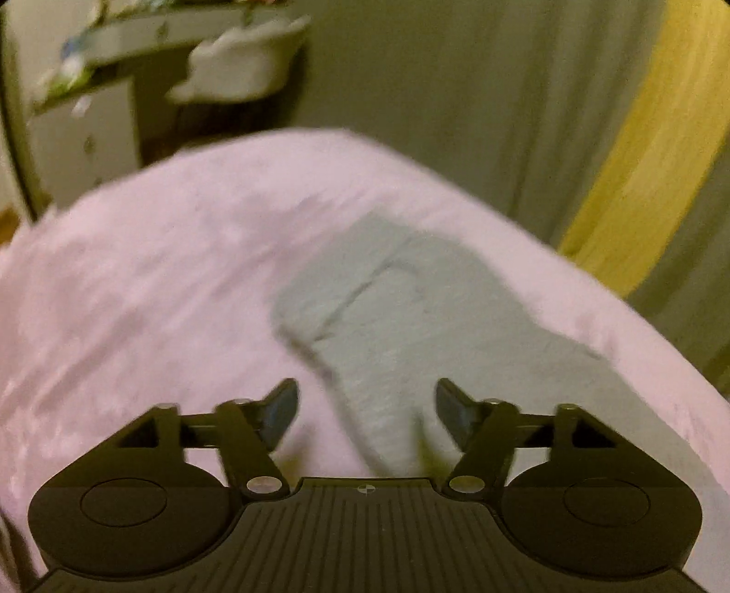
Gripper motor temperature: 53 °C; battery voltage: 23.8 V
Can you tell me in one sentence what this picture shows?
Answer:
A black robot gripper is held above a bed with a pink cover, where a grey garment that looks like a pair of pants is lying.
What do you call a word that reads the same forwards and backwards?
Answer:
A palindrome
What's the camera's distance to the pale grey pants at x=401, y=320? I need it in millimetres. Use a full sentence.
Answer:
From the look of it, the pale grey pants at x=401, y=320 are 274 millimeters from the camera.
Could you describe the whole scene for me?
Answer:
A grey piece of clothing lies on a pink bed cover, with the dark gripper in the foreground. Behind the bed hang grey-green curtains with a yellow panel. In the blurry background on the left there are a white chair and some pale furniture with drawers.
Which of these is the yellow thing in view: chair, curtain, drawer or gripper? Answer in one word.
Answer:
Curtain
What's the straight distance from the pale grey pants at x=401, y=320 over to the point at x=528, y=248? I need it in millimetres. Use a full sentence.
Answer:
The real-world distance between the pale grey pants at x=401, y=320 and the point at x=528, y=248 is approximately 288 millimeters.
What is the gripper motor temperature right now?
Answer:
The gripper motor temperature is 53 °C.
